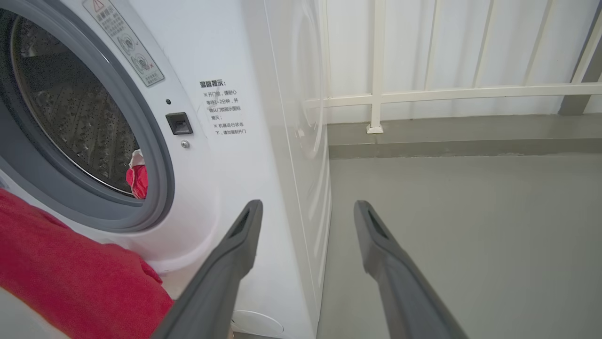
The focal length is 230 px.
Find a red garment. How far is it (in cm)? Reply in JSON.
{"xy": [137, 178], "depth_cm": 40.5}
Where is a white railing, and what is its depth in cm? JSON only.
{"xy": [487, 92], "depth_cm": 97.4}
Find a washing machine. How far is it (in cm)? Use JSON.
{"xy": [182, 79], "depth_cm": 18.9}
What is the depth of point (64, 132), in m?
0.497
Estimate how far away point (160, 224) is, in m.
0.346
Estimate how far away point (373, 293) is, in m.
0.556
